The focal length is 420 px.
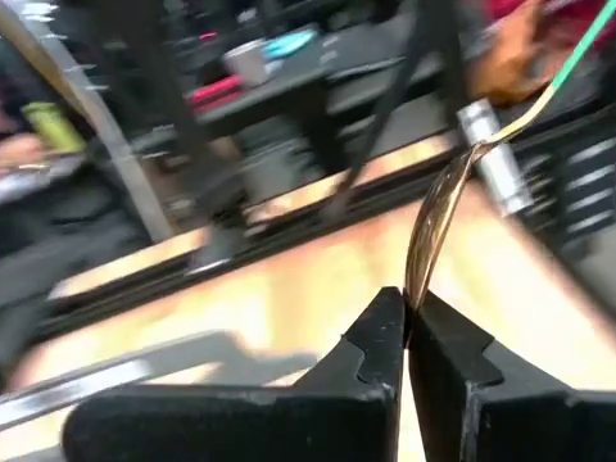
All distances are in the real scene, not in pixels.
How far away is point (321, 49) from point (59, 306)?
73.9 cm

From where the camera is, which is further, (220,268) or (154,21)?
(220,268)

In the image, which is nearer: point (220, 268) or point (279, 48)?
point (220, 268)

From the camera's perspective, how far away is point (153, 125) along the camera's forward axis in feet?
3.092

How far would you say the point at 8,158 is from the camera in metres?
2.378

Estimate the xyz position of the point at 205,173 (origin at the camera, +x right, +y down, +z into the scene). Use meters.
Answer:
(-0.133, -0.076, 0.569)

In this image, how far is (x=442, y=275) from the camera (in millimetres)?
461

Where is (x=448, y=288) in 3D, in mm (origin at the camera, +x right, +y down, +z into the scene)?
(154, 62, 441)

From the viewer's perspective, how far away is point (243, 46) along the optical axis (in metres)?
0.868

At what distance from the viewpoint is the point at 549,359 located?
0.331 m

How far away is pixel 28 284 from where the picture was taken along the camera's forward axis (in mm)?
3097

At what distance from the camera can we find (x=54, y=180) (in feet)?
6.034

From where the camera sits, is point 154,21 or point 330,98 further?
point 330,98

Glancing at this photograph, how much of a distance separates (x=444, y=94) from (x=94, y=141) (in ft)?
7.005

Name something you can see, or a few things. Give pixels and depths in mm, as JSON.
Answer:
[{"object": "spoon", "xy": [431, 238], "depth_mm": 99}]

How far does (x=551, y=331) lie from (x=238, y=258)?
43.1 cm

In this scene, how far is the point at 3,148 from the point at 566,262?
9.109ft

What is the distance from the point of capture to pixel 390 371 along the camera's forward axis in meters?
0.063
